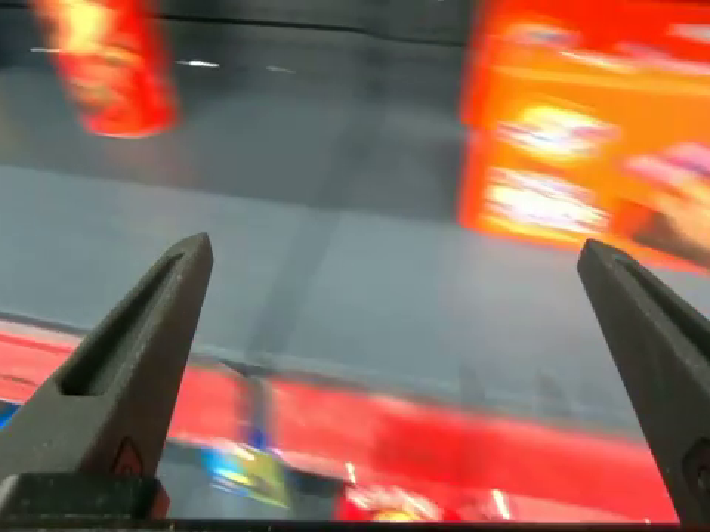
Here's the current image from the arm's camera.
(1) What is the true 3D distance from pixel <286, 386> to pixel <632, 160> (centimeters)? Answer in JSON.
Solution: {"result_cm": 20.5}
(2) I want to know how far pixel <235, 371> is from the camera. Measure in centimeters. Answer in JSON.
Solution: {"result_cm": 23.3}
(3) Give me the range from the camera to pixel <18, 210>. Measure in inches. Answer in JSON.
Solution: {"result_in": 12.9}
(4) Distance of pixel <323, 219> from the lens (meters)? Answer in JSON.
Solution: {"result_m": 0.312}
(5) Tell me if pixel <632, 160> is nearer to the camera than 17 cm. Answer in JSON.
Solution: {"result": false}
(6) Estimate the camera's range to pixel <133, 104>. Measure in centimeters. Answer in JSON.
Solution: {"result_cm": 38.5}
